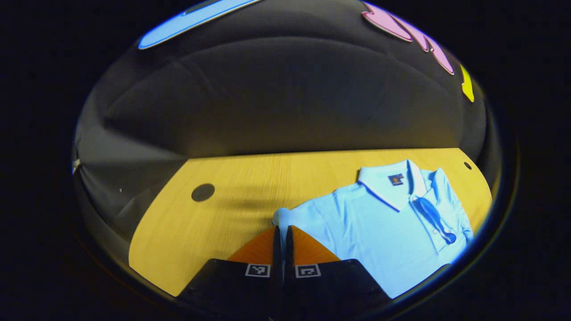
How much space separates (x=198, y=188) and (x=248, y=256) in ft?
0.664

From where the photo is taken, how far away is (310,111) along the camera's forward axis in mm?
219

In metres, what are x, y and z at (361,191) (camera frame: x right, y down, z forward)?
(0.118, 0.051, 0.210)

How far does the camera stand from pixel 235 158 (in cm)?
30.3

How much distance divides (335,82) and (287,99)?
79 mm

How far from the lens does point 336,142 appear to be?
0.917 feet

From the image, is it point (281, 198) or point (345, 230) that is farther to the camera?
point (281, 198)

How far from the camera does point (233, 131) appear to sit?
0.815ft

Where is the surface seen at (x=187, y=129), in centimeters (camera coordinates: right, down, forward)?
(-20.1, -7.8, 22.9)

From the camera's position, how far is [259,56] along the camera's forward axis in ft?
0.439

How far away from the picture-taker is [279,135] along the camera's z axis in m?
0.263

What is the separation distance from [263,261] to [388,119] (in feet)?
1.017

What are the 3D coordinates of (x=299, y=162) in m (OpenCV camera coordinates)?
(0.020, -0.002, 0.274)

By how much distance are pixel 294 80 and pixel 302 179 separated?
0.573 feet

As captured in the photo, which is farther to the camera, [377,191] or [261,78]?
[377,191]

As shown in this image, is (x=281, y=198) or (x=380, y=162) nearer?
(x=281, y=198)

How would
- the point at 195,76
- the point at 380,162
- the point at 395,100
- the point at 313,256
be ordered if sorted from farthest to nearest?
the point at 380,162 > the point at 395,100 > the point at 195,76 > the point at 313,256

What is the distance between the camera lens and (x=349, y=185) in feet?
0.708

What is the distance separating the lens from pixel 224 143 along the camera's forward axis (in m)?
0.275

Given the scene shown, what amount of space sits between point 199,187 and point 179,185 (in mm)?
56

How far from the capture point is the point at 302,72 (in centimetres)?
15.9

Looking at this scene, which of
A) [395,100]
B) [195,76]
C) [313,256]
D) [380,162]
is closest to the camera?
[313,256]

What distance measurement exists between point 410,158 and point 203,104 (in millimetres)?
455
